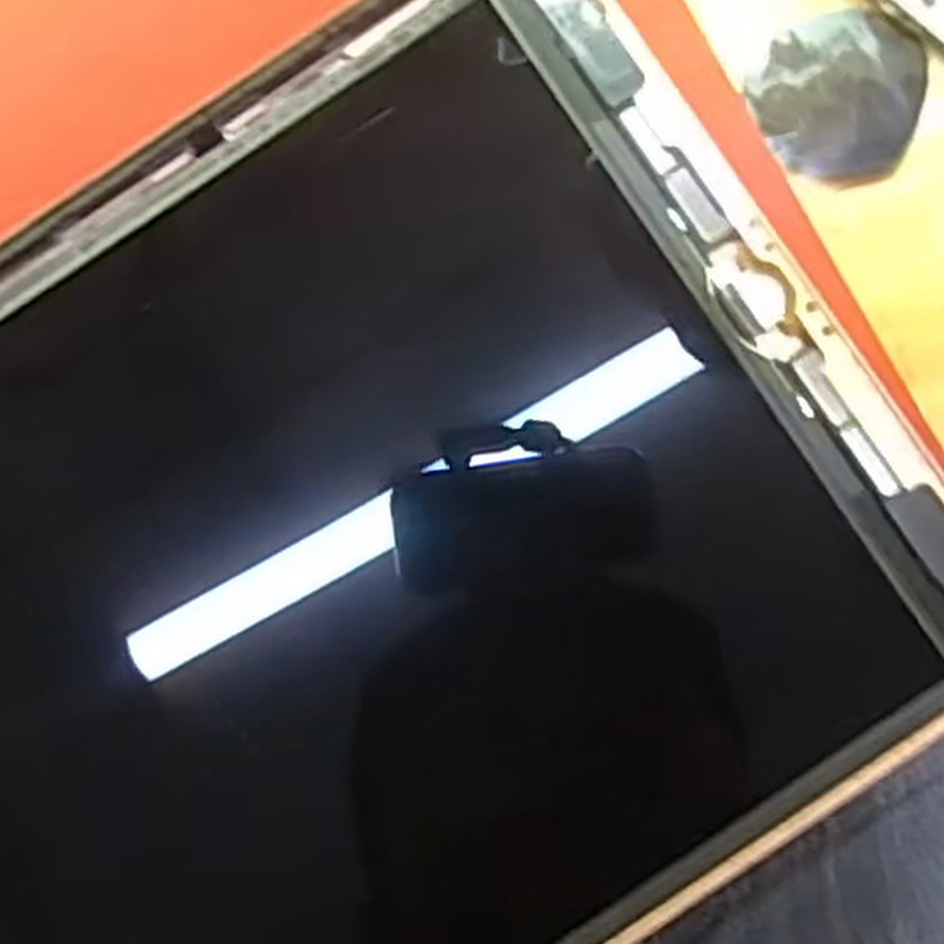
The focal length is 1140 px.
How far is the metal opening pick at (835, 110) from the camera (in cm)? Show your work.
Endpoints: (743, 89), (928, 89)
Physical span ≈ 3.7 cm
Apparent span = 928 - 743 = 185 px
Depth = focal length × physical span / apparent span = 1140 × 3.7 / 185 = 22.8 cm
